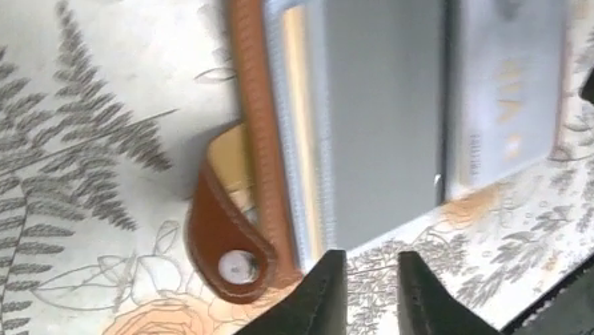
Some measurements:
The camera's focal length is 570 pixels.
What depth does the camera see pixel (521, 306) at in centimeters? Return JSON.
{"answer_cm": 31.2}
From the camera, how far is pixel (334, 31) in centimeters? Return JSON.
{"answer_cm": 16.8}
Find the depth of pixel (552, 21). Use centimeters. Return JSON.
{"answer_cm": 22.0}
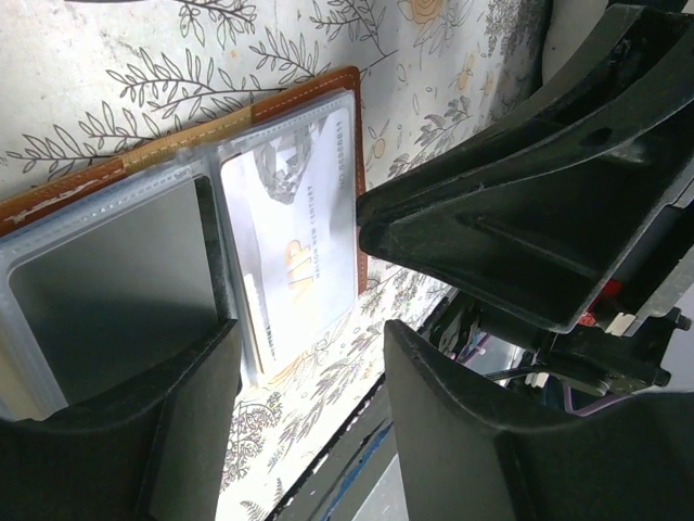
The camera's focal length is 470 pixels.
What depth does the camera see pixel (63, 480) at in centimeters? Return JSON.
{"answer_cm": 4.8}
From the camera, how far is pixel (78, 327) in centimeters? Return JSON.
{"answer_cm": 10.3}
Find the depth of pixel (410, 205). Use centimeters. Return JSON.
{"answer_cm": 15.9}
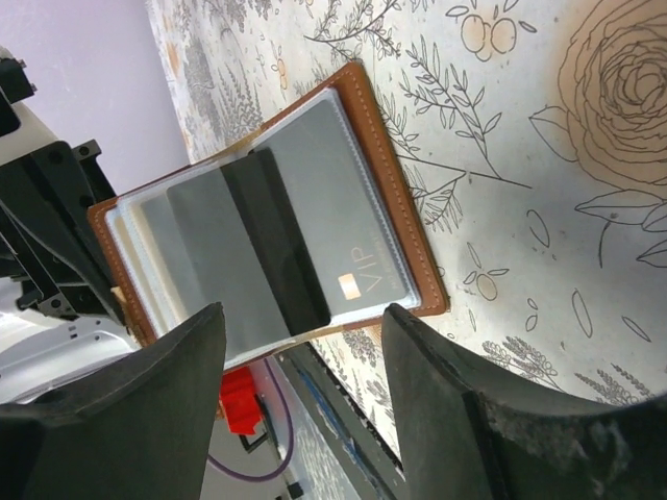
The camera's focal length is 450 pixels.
What depth does the camera see pixel (584, 311) at in centimeters? Return JSON.
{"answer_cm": 11.9}
From the camera, how far is pixel (620, 248) in centimeters? Return JSON.
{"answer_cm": 10.4}
Find the depth of pixel (98, 151). Use centimeters. Return JSON.
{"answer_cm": 29.1}
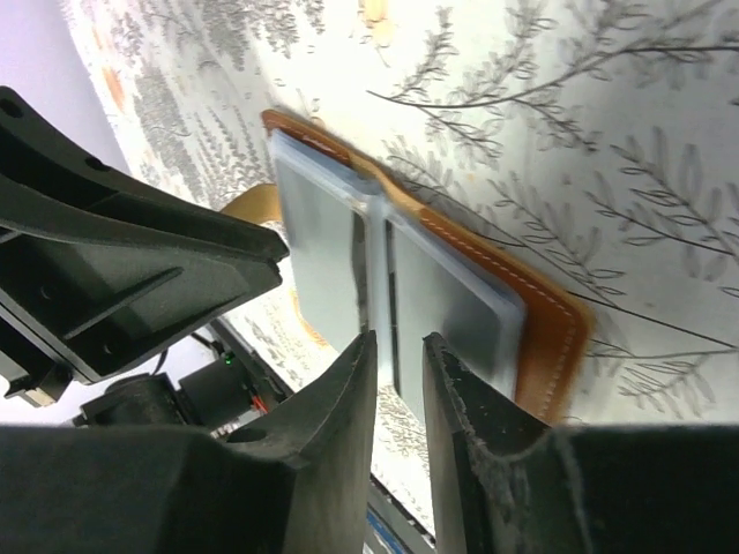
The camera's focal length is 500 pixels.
What depth does the camera see pixel (489, 204) at in centimeters? Return JSON.
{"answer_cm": 12.9}
From the camera, how far is pixel (98, 165) in centimeters? Return JSON.
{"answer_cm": 20.5}
Find the depth of pixel (98, 126). Use centimeters. Return JSON.
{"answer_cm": 64.1}
